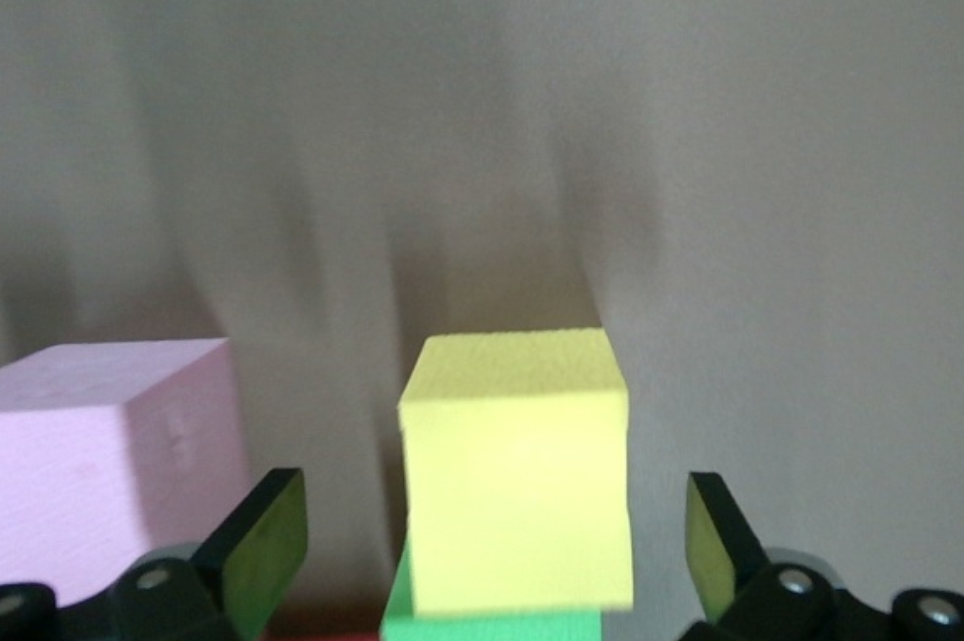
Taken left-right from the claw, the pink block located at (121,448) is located 93 millimetres left.
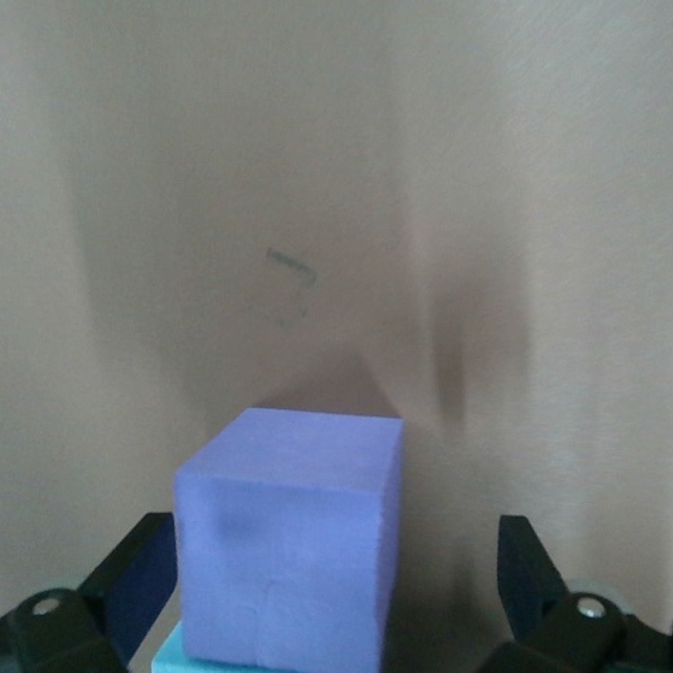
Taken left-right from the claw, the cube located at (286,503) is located 12 millimetres left.
